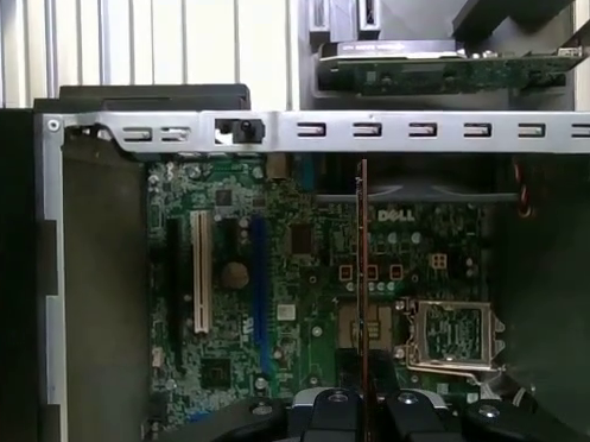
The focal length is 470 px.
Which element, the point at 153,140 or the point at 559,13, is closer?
the point at 153,140

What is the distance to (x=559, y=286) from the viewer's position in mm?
241

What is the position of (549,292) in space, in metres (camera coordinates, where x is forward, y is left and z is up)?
(0.253, -0.143, -0.040)

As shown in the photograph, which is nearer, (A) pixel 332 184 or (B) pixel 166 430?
(A) pixel 332 184

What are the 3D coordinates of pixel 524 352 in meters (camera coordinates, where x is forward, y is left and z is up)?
(0.286, -0.145, -0.083)

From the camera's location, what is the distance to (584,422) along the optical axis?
216 millimetres

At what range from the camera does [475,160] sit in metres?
0.20

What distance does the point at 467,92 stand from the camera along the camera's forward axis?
0.33m

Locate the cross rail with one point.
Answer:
(424, 131)

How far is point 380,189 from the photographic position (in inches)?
7.89

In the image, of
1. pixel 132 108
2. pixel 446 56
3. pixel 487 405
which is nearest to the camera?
pixel 487 405

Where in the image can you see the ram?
(361, 273)

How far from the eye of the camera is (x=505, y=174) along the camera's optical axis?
0.20 metres

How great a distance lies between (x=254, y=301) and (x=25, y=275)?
0.17 meters

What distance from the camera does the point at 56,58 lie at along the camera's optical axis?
364 mm

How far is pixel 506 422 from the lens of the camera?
0.10 metres

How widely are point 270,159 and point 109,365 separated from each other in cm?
16.6

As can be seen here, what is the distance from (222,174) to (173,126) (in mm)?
159

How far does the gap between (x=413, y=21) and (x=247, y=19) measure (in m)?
0.12
